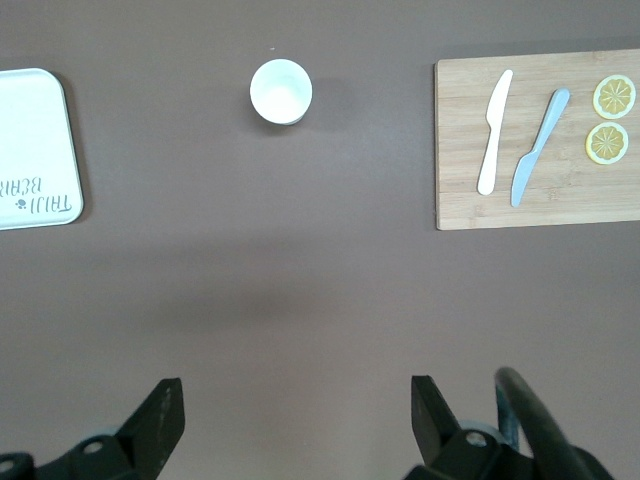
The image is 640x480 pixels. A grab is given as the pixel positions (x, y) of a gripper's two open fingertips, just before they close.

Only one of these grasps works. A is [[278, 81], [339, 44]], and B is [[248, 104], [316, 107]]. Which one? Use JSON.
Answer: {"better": "B", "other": "finger_hits_object"}

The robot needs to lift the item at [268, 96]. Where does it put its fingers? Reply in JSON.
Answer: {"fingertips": [[253, 113], [315, 84]]}

